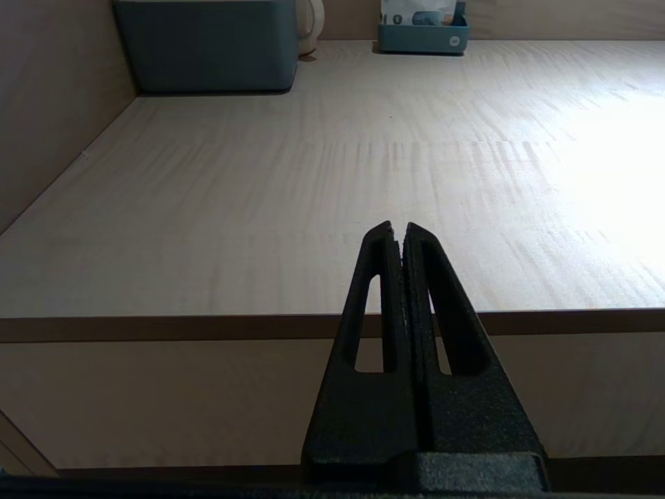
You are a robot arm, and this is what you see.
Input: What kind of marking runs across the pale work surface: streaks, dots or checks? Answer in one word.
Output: Streaks
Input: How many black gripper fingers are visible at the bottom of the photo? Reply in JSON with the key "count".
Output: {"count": 2}
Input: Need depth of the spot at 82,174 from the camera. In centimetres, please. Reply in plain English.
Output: Estimated at 31.5 centimeters.
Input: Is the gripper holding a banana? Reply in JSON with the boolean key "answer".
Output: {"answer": false}
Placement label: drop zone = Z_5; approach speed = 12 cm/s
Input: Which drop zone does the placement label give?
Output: Z_5
